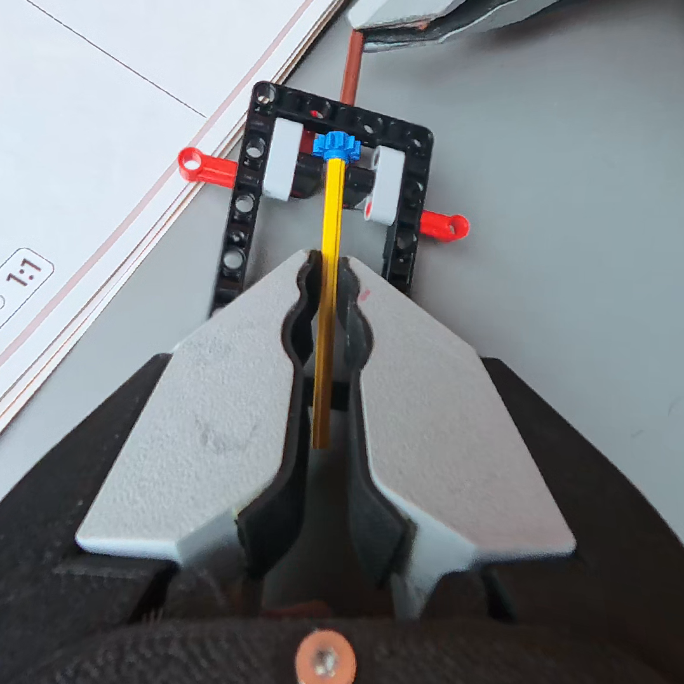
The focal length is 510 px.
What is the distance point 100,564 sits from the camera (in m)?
0.06

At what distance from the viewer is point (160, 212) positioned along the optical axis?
0.489ft

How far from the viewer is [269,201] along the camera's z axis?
0.16m

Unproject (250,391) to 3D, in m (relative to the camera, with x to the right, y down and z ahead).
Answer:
(-0.016, 0.008, 0.088)

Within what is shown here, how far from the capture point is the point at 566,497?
72 millimetres

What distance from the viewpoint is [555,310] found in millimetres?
185

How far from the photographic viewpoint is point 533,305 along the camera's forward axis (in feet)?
0.60

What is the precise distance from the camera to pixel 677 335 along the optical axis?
0.20m

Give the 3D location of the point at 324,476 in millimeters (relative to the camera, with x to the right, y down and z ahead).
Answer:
(-6, 37, 148)

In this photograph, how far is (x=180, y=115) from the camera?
0.16 meters

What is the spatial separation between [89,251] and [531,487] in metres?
0.13

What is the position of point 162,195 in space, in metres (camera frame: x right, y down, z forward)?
(-0.054, -0.045, 0.150)

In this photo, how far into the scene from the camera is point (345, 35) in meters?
0.19
